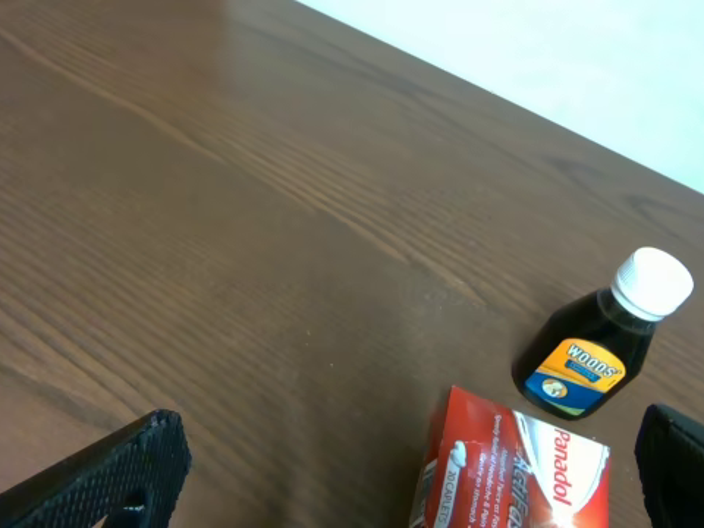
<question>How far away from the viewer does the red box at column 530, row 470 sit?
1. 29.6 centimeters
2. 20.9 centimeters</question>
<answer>2.</answer>
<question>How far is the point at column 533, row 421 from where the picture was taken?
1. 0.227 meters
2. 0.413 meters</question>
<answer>1.</answer>
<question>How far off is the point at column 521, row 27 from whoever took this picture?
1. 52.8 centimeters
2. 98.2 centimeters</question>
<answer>1.</answer>
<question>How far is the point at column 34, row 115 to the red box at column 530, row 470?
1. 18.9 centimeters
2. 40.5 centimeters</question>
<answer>2.</answer>
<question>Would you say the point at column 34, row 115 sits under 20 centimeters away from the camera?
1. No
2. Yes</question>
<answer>1.</answer>
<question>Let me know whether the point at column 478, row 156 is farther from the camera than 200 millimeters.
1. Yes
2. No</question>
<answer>1.</answer>
